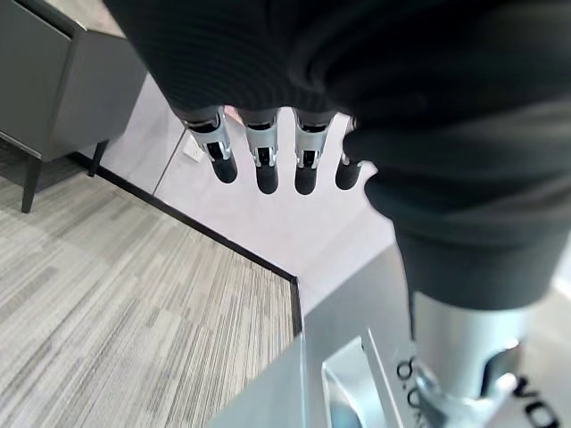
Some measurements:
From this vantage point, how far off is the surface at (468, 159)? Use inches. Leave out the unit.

1.9

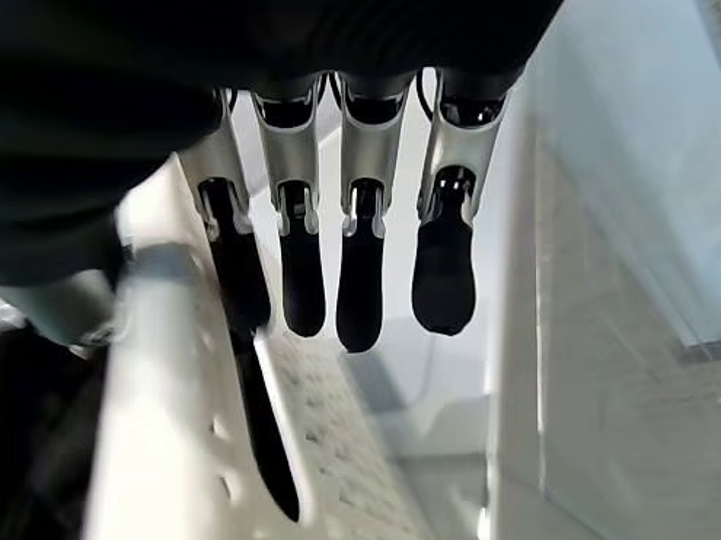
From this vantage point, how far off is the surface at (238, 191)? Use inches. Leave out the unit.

4.3

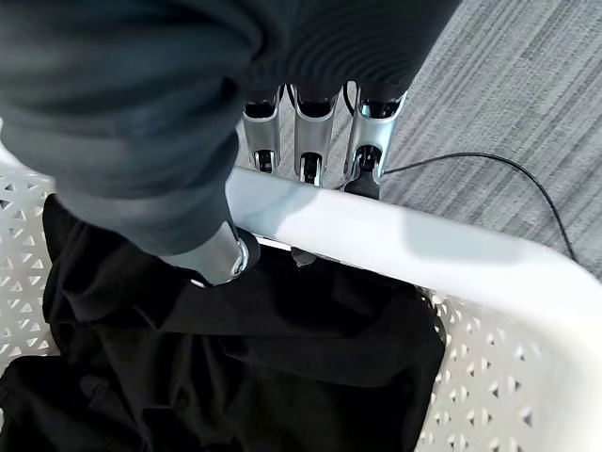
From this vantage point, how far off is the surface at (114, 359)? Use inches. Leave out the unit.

7.7

